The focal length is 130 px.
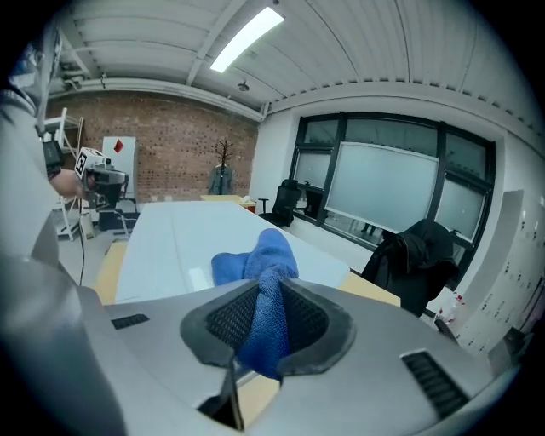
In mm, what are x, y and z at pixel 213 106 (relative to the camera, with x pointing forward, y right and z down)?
(2193, -1255, -2464)

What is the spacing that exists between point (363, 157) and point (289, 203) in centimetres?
153.4

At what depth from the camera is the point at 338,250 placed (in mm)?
1977

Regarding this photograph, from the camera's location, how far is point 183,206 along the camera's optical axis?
0.331m

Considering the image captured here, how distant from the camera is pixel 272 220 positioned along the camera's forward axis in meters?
2.196

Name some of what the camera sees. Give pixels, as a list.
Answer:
- cloth (260, 282)

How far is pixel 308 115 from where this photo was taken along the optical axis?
2.315 m

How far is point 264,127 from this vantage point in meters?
2.937

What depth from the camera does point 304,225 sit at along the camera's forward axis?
2524 mm

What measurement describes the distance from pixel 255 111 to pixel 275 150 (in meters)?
1.285

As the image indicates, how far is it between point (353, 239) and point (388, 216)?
2.320 feet

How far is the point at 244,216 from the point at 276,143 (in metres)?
2.910

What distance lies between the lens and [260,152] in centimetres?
314.1

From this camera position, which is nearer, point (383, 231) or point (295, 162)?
point (383, 231)

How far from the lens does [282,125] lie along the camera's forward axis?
252.5cm

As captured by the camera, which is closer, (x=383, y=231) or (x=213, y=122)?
(x=383, y=231)

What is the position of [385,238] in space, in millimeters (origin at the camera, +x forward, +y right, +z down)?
(1695, 1896, 343)

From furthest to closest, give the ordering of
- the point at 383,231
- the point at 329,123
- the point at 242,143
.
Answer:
the point at 242,143 → the point at 329,123 → the point at 383,231
